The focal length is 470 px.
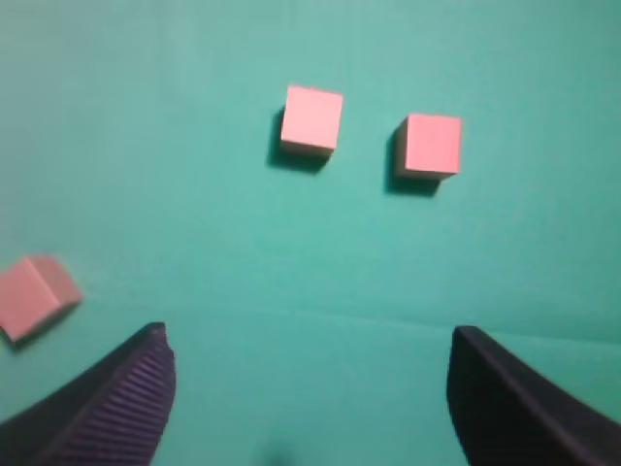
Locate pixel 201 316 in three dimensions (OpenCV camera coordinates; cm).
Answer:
(-6.4, 5.8, 27.4)

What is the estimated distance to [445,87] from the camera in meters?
0.30

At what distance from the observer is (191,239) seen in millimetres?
276

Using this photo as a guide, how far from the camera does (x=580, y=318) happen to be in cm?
28.8

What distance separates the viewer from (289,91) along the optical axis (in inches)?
10.06

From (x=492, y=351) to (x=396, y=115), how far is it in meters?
0.21

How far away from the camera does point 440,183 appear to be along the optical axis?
0.29 m

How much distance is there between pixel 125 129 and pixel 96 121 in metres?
0.02

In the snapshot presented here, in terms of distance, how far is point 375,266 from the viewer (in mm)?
281

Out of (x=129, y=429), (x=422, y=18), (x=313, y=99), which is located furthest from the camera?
(x=422, y=18)

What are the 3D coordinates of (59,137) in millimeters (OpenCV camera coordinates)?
(-145, -45, 276)

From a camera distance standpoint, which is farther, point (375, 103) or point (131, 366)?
point (375, 103)

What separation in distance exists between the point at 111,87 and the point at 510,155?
24.4cm

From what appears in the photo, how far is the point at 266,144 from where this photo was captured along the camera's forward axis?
0.928 ft

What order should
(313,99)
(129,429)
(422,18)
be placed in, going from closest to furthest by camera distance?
(129,429) < (313,99) < (422,18)

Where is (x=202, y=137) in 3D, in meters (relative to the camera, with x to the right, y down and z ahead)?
(-0.065, -0.046, 0.281)

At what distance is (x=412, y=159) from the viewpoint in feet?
0.86

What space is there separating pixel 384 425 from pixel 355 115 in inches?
7.18

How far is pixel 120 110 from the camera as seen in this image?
279 mm

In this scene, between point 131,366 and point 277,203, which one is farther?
point 277,203

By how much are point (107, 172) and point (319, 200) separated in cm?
12.4

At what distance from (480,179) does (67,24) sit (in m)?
0.26
